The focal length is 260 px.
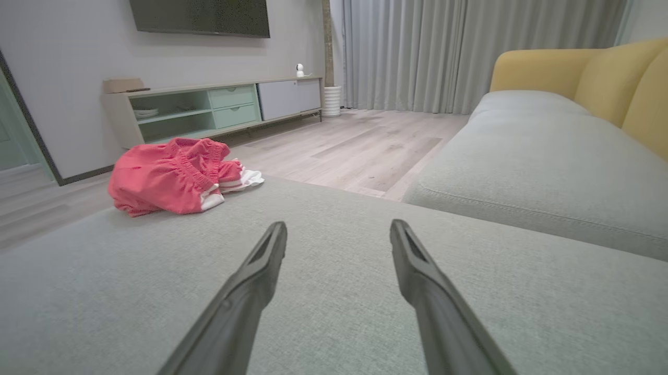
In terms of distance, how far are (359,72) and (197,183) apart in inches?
153.32

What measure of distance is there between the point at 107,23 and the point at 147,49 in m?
0.259

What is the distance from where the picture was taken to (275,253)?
94 millimetres

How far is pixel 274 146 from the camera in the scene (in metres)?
2.197

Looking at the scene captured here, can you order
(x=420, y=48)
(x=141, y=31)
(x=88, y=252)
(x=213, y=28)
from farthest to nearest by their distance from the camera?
(x=420, y=48), (x=213, y=28), (x=141, y=31), (x=88, y=252)

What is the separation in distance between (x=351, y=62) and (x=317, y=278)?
4112 millimetres

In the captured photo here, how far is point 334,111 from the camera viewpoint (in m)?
3.320

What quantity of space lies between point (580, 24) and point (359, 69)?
2.458m

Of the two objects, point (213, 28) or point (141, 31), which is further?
point (213, 28)

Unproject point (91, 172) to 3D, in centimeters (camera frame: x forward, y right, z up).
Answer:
(170.8, -166.4, 24.6)

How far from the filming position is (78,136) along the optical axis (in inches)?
63.26

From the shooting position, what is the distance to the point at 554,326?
0.182 m

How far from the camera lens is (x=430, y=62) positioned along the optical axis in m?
3.173

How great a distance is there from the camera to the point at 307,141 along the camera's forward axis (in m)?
2.287

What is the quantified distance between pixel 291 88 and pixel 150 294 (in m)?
2.646

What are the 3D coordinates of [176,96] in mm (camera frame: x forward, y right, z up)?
(1946, -1215, 862)

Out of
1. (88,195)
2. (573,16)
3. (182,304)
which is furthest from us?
(573,16)

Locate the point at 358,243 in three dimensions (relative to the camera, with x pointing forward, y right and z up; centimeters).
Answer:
(28.5, 2.7, -3.9)

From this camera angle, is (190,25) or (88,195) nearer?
(88,195)

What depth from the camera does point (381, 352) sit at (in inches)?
6.86

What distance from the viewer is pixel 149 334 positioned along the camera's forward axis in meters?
0.202

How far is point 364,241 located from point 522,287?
15.0 centimetres

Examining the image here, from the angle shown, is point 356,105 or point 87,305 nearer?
point 87,305
